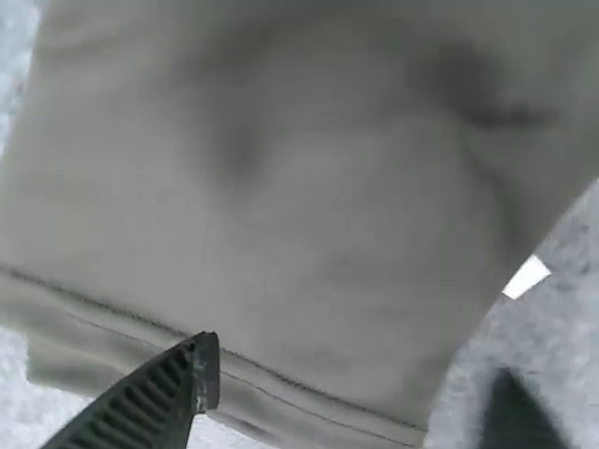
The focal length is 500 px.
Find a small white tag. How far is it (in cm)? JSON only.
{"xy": [527, 277], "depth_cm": 18.2}
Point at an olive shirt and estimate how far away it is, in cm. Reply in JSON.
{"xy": [276, 167], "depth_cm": 16.9}
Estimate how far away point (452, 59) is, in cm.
15.0
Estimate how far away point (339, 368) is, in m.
0.200
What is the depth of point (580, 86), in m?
0.151
